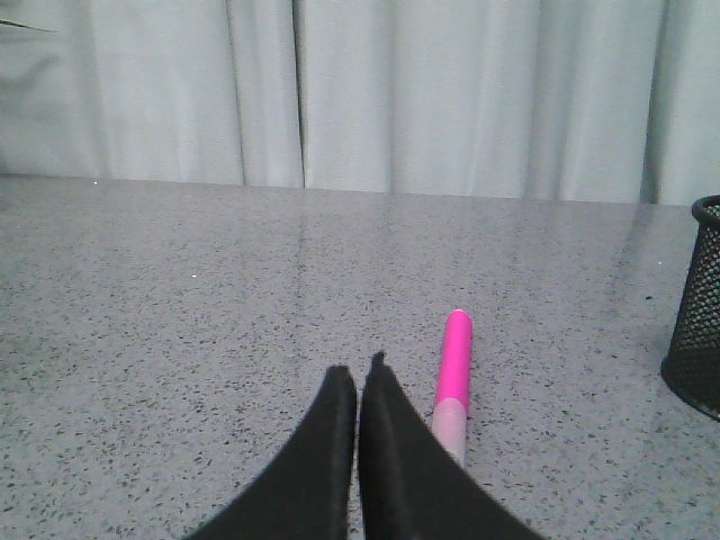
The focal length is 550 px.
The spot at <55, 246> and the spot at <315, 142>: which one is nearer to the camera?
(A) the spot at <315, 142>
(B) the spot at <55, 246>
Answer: (B)
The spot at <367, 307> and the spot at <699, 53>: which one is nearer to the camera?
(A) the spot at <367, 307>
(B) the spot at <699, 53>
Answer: (A)
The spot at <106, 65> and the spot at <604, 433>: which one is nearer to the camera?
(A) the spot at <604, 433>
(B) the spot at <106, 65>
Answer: (A)
